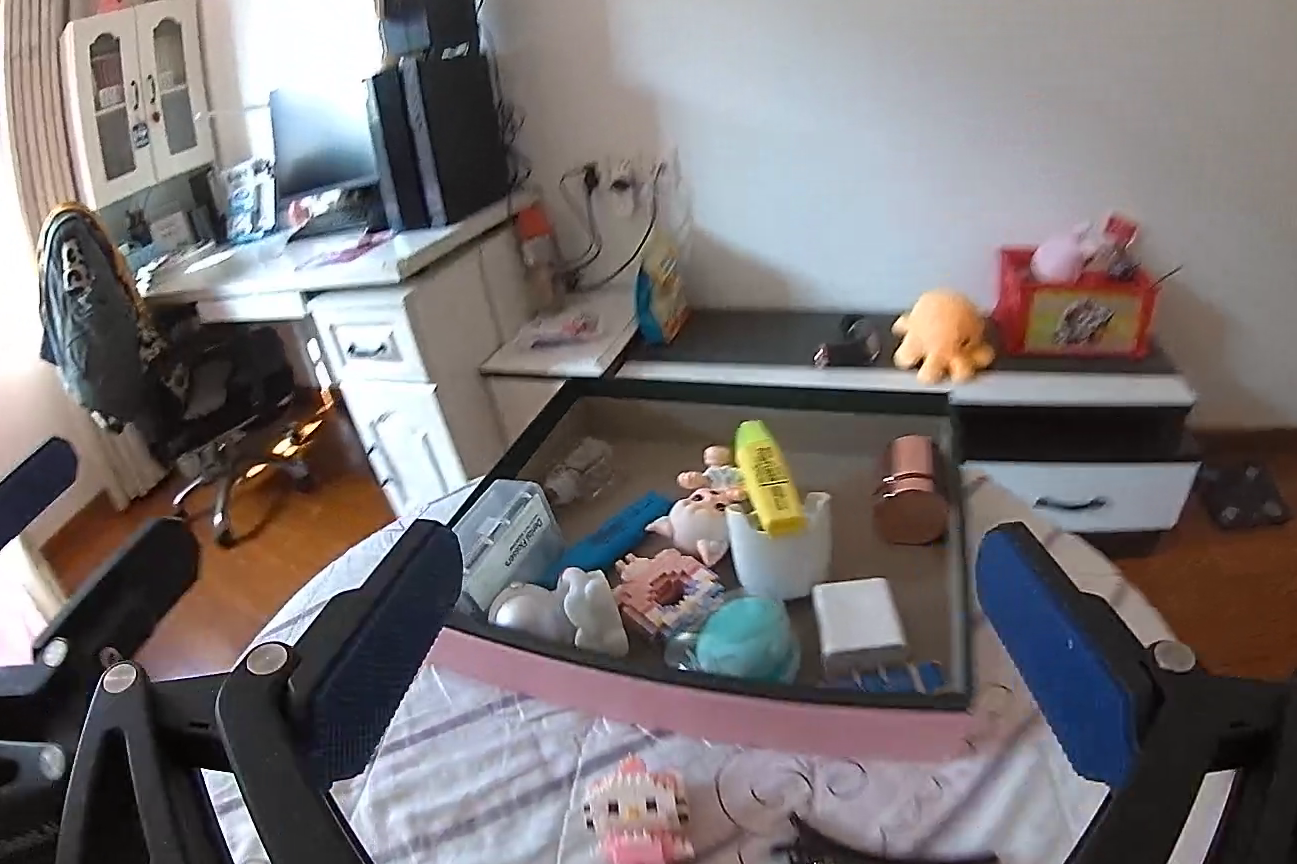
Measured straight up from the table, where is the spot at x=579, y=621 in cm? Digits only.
4.1

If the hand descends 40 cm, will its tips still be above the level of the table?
No

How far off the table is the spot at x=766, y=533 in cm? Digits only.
5.1

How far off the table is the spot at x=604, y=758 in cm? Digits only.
0.0

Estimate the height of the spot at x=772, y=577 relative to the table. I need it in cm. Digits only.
2.6

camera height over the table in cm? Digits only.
27.1

